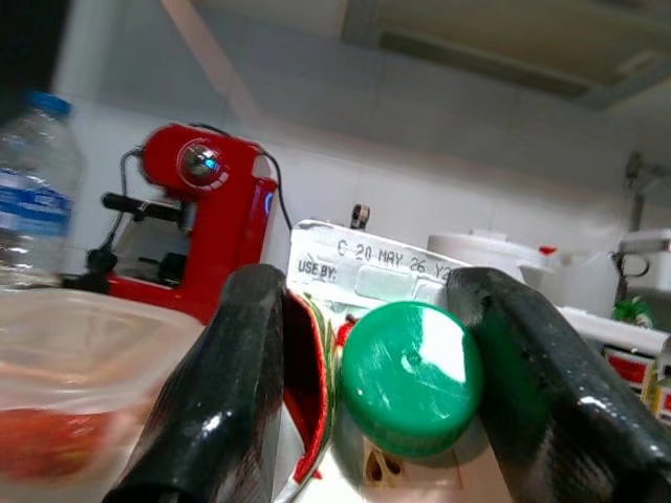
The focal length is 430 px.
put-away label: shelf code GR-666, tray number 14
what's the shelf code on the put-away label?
the shelf code is GR-666.
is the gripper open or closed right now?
the gripper is partly open, with its two black fingers apart around the carton's top.
I need the depth offset of the surface at (284, 191) relative to the surface at (425, 279), please.
739 millimetres
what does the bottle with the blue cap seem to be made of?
clear plastic
Distance of the green-capped carton at (403, 368) from the lens?
74 millimetres
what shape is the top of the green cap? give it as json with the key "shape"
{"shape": "round"}
Compared to the surface at (152, 177), how much farther from the lens is the surface at (473, 162)?
272 millimetres
